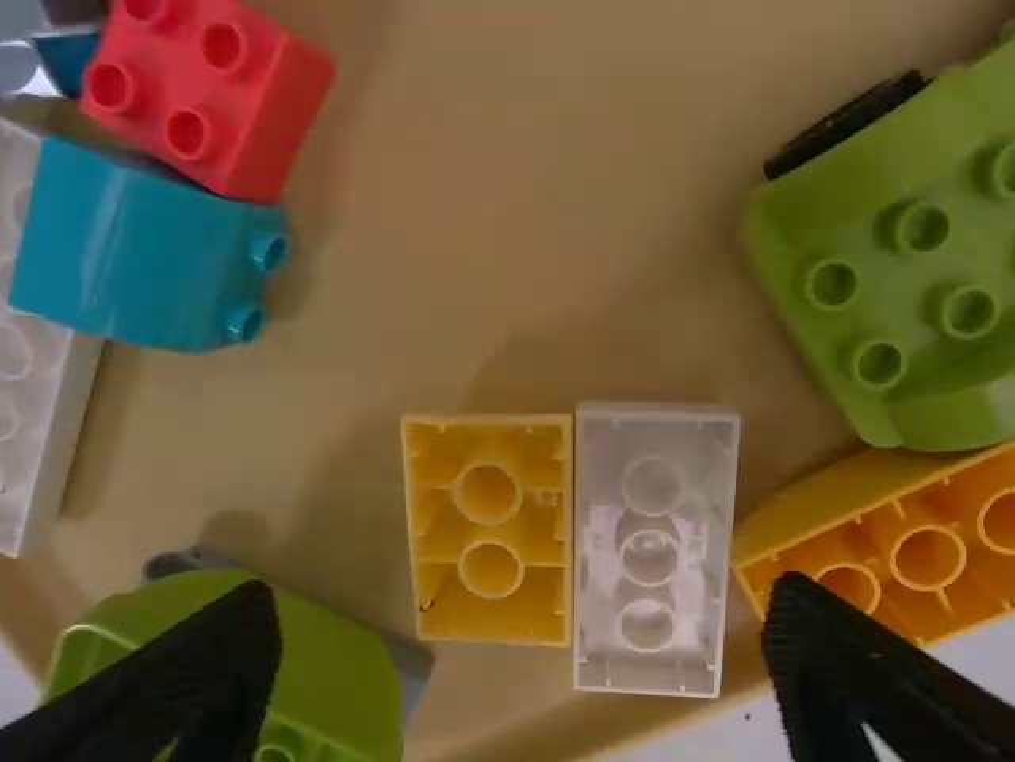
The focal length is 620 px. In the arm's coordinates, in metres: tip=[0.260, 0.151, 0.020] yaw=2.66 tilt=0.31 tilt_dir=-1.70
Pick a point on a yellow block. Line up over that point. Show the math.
Yellow block: pixel (446, 548)
Going straight down, the gripper lands at: (540, 532)
Gap right in the image ≈ -0.019 m
Gap up in the image ≈ -0.004 m
Image right, in the arm's axes = (cos(yaw), sin(yaw)) = (cos(2.66), sin(2.66)) = (-0.886, 0.463)
Image up, in the arm's axes = (-sin(yaw), cos(yaw)) = (-0.463, -0.886)
Move = gap right * image right + gap up * image up = -0.019 * (-0.886, 0.463) + (-0.004) * (-0.463, -0.886) = (0.019, -0.005) m
New position = tip + move = (0.260, 0.151) + (0.019, -0.005) = (0.279, 0.146) m
Distance to move = sqrt(0.019^2 + (-0.005)^2) = 0.01965 m
Lined up to begin with (within 0.02 m)? 0.01965 < 0.02, so yes
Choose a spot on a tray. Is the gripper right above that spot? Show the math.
Tray: pixel (540, 191)
Going straight down, the gripper lands at: (540, 532)
Gap right in the image ≈ -0.002 m
Gap up in the image ≈ 0.068 m
Image right, in the arm's axes = (cos(yaw), sin(yaw)) = (cos(2.66), sin(2.66)) = (-0.886, 0.463)
Image up, in the arm's axes = (-sin(yaw), cos(yaw)) = (-0.463, -0.886)
Move = gap right * image right + gap up * image up = -0.002 * (-0.886, 0.463) + 0.068 * (-0.463, -0.886) = (-0.030, -0.061) m
New position = tip + move = (0.260, 0.151) + (-0.030, -0.061) = (0.230, 0.090) m
Distance to move = sqrt((-0.030)^2 + (-0.061)^2) = 0.068 m
Lined up (within 0.02 m)? 0.068 >= 0.02, so no
